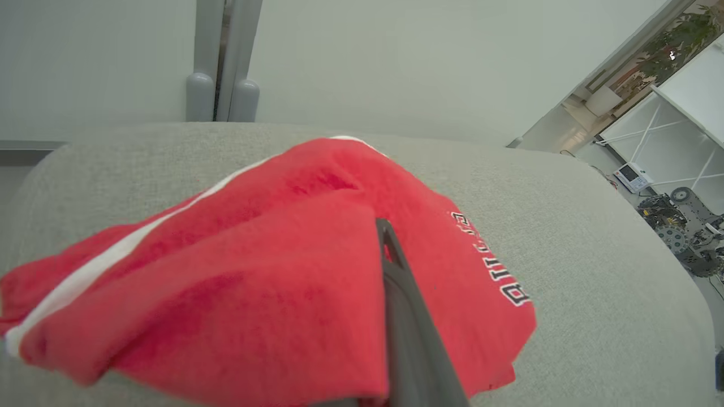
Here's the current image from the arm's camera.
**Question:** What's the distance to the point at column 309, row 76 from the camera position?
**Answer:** 507 millimeters.

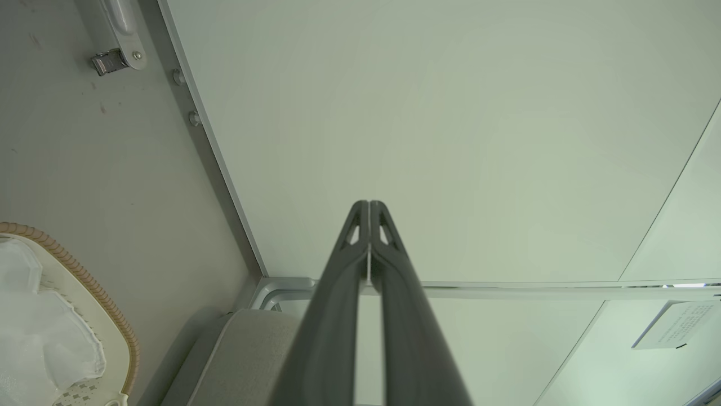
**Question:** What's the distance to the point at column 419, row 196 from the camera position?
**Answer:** 715 millimeters.

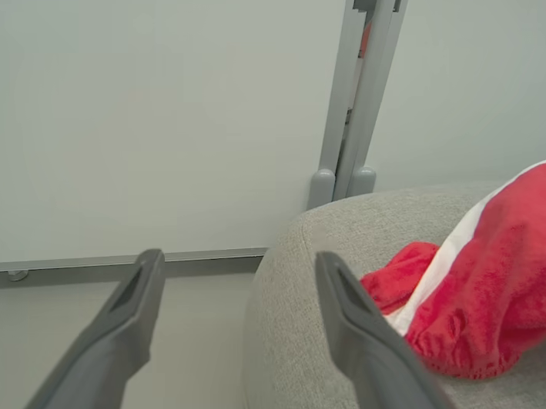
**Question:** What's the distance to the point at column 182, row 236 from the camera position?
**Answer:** 652 millimeters.

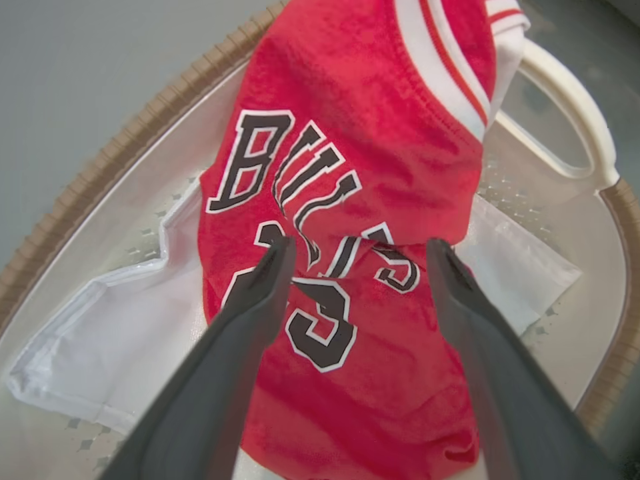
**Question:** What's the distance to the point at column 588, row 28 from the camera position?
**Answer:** 302 millimeters.

